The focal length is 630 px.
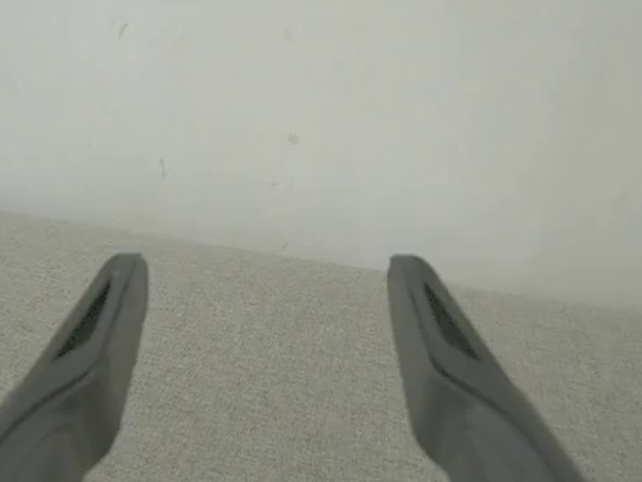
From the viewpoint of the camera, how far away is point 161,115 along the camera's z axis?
55.2 centimetres

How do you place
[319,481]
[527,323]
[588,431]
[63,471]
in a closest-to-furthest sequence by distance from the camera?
1. [63,471]
2. [319,481]
3. [588,431]
4. [527,323]

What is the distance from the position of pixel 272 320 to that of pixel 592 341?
199 millimetres

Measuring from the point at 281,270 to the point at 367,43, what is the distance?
189 mm

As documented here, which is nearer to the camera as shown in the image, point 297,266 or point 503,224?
point 297,266

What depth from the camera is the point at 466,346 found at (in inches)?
3.58

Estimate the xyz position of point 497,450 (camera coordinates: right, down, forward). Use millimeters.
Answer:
(19, 23, 75)

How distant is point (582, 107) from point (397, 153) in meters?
0.143

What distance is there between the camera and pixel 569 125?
495 millimetres

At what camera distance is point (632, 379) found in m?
0.378

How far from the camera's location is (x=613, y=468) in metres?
0.313

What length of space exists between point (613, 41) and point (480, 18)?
3.67 inches

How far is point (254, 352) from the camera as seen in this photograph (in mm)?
356

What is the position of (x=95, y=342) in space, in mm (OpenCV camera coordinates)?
(-32, 15, 90)

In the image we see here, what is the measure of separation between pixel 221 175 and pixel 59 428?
50.7cm

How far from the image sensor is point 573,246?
1.800ft

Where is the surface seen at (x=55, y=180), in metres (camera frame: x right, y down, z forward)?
(-0.267, -0.060, 0.612)

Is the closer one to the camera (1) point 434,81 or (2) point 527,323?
(2) point 527,323

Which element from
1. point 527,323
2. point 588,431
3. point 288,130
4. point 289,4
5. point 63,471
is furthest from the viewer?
point 288,130

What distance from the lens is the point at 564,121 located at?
0.494 m

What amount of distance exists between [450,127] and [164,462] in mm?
342

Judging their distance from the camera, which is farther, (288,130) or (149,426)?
(288,130)

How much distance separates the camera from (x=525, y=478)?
0.071 meters
